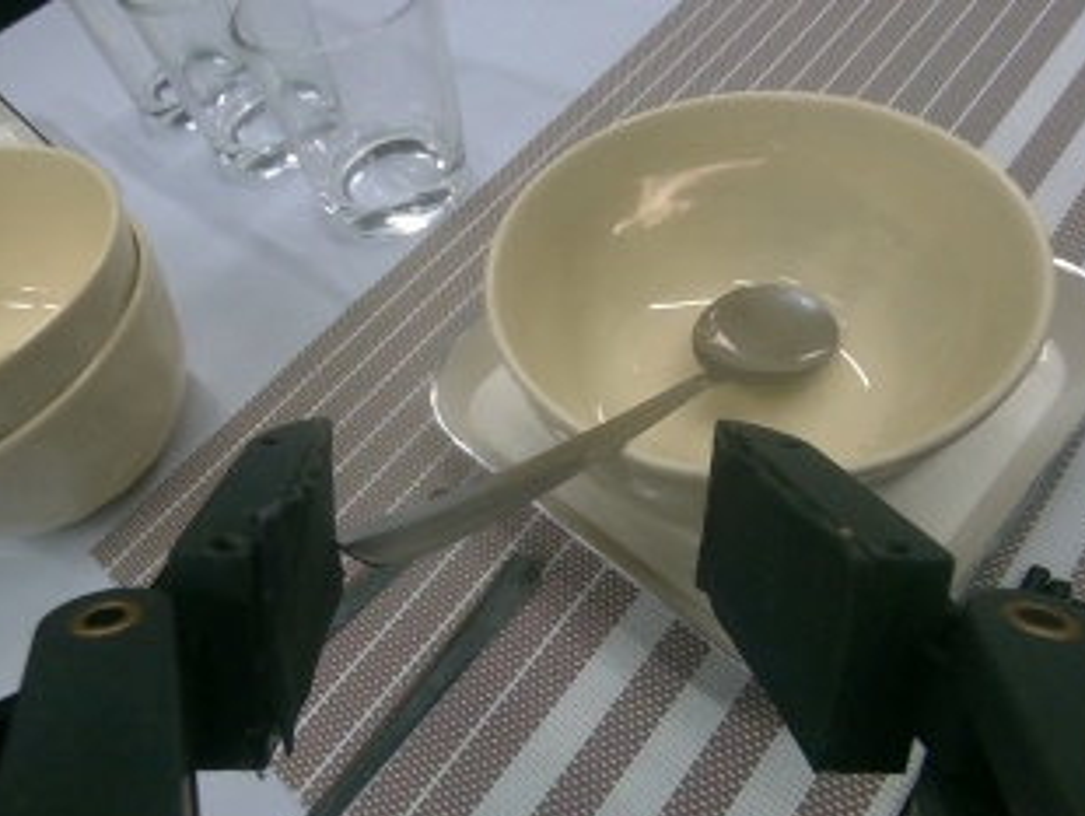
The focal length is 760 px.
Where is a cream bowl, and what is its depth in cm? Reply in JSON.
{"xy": [778, 264], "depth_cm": 22.4}
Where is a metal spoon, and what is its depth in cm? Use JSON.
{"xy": [764, 327], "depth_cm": 21.3}
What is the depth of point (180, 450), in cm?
27.1
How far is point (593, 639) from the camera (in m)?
0.202
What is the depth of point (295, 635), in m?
0.079
